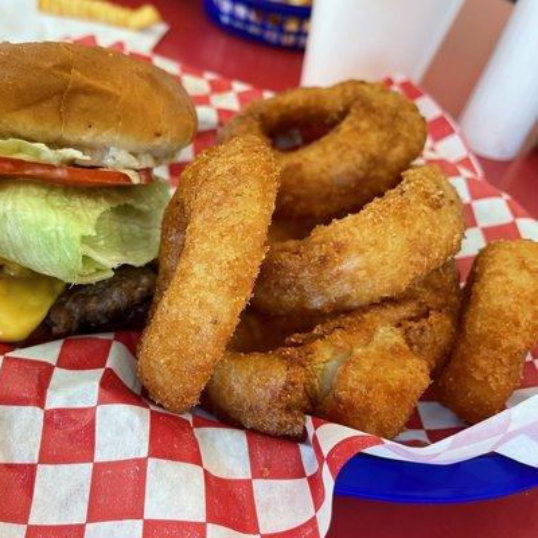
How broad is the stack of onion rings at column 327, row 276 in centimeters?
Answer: 11.8
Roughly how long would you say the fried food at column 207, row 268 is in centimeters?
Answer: 8.5
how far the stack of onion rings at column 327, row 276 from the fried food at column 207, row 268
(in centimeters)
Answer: 4.5
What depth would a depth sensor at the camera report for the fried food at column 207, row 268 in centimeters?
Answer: 31.7
